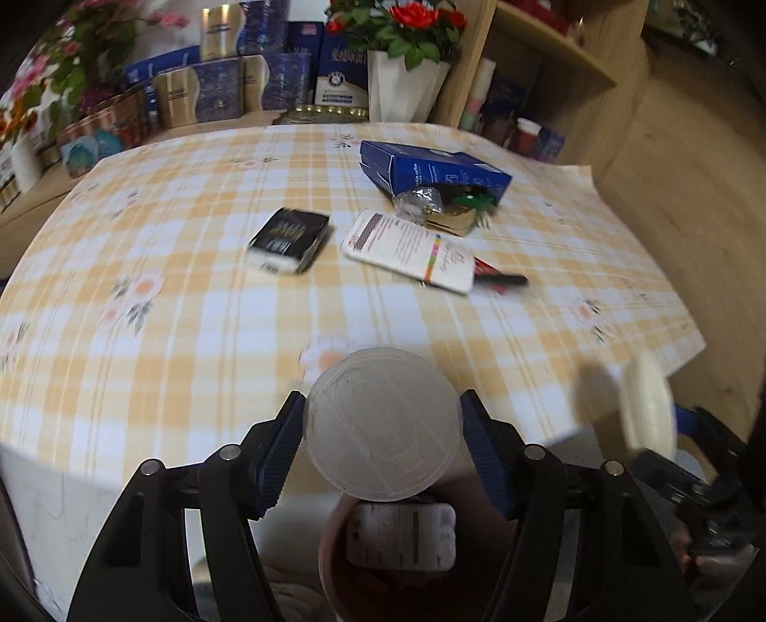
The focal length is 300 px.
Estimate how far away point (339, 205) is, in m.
0.288
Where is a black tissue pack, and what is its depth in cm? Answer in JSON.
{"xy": [290, 239], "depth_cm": 21.5}
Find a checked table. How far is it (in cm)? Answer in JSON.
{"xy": [192, 306], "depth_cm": 18.5}
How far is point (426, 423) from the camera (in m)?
0.120
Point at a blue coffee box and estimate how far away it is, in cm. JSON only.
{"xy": [431, 172], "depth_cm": 25.0}
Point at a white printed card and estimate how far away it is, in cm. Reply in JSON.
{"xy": [412, 251], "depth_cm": 23.6}
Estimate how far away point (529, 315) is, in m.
0.243
